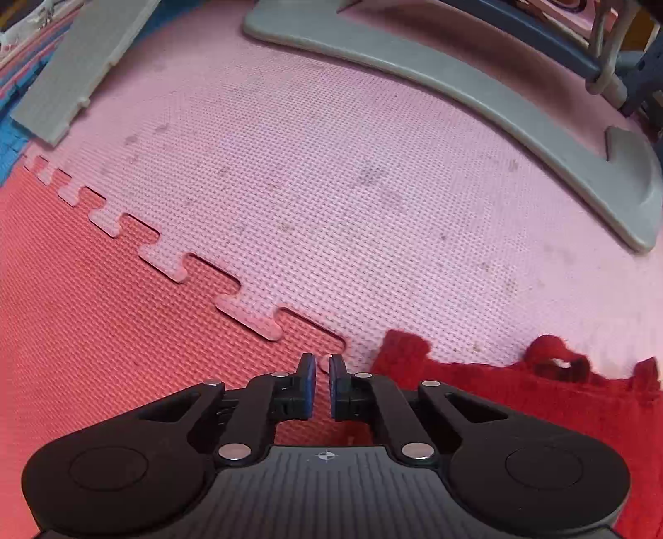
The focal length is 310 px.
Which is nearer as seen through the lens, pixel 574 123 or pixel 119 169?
pixel 119 169

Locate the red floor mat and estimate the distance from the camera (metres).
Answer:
(103,331), 0.163 metres

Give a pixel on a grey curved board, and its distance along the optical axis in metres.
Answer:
(517,124), 0.231 metres

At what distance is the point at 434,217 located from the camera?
0.672 ft

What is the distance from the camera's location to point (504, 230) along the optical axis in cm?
20.8

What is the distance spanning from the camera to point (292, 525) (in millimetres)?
41

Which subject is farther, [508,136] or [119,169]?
[508,136]

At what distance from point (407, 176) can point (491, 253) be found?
82 millimetres

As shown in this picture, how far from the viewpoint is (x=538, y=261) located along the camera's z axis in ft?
0.668

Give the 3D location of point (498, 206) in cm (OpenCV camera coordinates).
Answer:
(13.0, -5.7, 21.4)

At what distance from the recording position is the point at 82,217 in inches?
7.23

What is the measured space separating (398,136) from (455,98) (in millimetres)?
90

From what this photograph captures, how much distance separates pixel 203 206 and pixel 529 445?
210 millimetres

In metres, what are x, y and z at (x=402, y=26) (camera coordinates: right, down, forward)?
(0.090, -0.319, 0.289)

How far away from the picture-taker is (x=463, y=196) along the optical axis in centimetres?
21.3

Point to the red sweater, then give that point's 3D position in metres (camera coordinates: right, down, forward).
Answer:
[497, 393], at (0.088, 0.060, 0.141)

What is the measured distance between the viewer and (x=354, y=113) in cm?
22.7

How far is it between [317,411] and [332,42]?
1.027 feet

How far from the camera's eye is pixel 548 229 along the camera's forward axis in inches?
8.43

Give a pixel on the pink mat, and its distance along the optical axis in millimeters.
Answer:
[331,186], 204 millimeters

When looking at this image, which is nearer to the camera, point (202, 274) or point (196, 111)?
point (202, 274)
